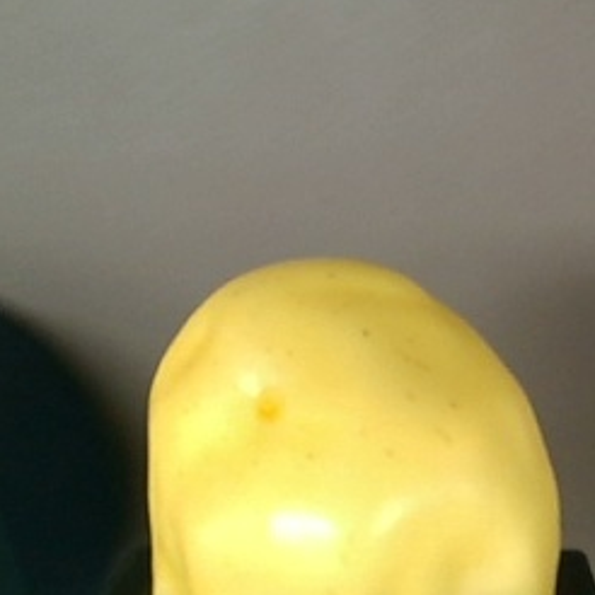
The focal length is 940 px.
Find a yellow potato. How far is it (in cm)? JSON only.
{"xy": [354, 480], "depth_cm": 12.2}
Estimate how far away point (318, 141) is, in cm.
30.9
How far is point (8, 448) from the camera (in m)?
0.287
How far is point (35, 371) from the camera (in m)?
0.320
